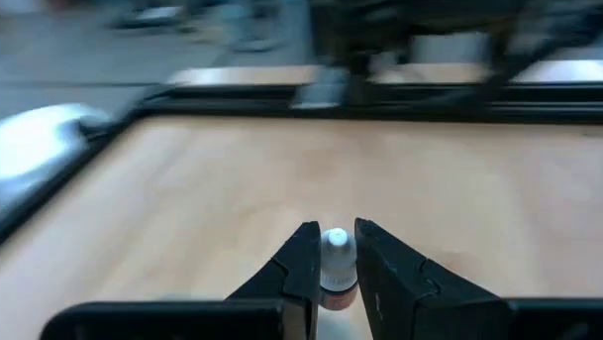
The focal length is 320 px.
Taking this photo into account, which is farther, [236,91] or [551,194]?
[236,91]

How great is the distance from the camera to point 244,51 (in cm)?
300.8

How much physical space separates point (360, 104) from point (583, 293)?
0.994 feet

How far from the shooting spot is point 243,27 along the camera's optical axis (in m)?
3.024

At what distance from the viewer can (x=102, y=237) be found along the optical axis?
0.348 metres

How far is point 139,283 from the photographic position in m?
0.296

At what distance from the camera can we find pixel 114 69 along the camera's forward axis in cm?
312.3

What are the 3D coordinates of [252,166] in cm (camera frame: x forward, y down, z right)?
(40.3, -0.5, -6.1)

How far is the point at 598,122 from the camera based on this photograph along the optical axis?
371 millimetres

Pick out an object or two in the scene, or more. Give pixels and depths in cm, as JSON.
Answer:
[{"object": "small white-capped food coloring bottle", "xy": [336, 266], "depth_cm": 10.1}]

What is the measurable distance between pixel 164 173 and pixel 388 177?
0.281 metres

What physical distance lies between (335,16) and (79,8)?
22.283 ft

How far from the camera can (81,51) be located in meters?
3.735

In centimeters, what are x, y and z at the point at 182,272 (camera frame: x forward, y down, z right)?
(30.0, 9.6, -11.1)

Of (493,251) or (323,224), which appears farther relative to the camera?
(323,224)

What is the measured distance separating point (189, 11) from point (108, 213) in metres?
4.469

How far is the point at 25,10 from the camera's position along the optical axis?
5195 millimetres
